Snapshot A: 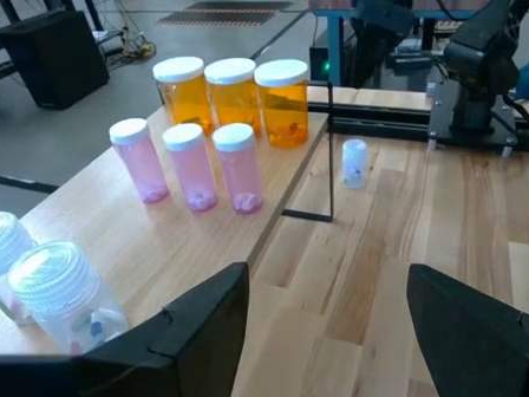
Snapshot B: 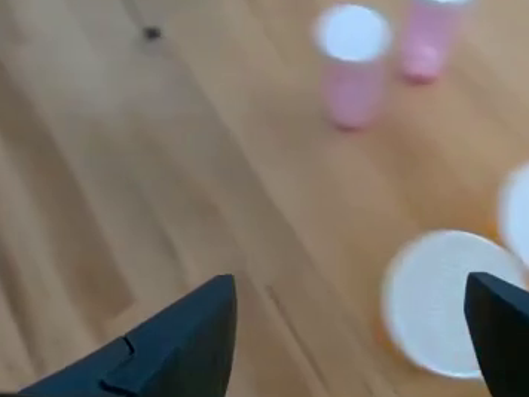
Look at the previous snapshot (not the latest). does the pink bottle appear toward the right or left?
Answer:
left
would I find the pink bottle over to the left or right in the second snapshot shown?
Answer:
right
